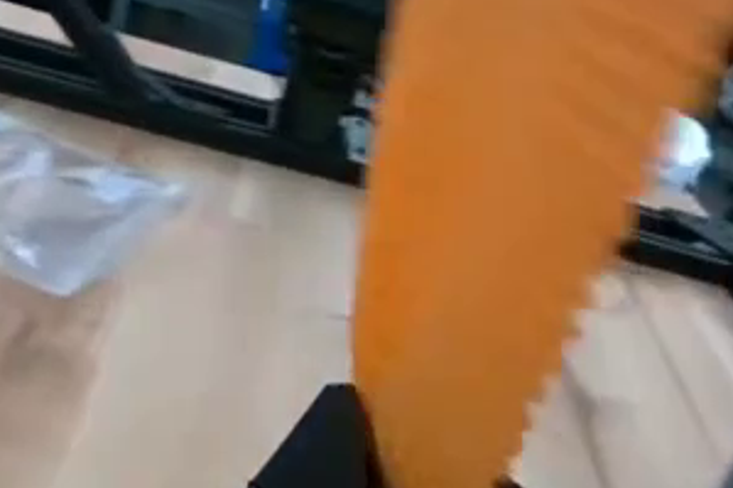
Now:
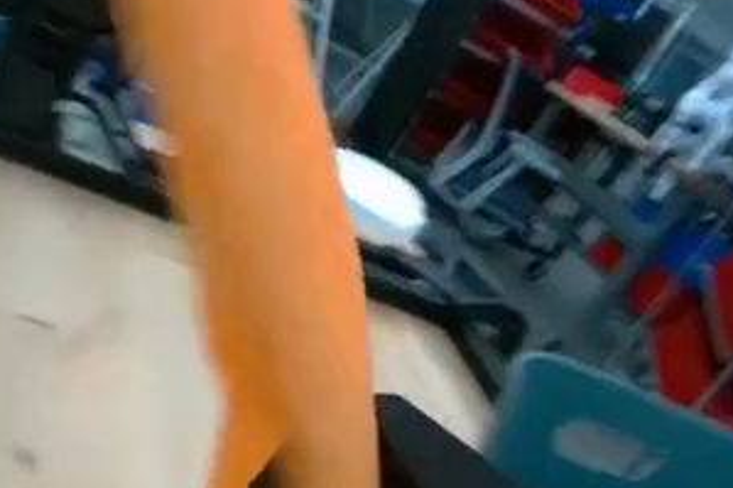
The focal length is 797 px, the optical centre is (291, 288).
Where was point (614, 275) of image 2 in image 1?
out of view
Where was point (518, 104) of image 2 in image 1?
out of view
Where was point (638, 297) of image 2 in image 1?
out of view
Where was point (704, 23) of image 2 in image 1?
out of view
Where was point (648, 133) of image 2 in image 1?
out of view
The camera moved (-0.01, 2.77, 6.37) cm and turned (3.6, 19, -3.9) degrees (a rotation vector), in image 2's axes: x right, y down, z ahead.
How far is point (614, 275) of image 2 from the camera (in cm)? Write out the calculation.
In image 1: out of view, so can't triangulate
Depth ≈ 337.8 cm
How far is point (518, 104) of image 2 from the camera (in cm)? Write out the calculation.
In image 1: out of view, so can't triangulate
Depth ≈ 384.7 cm
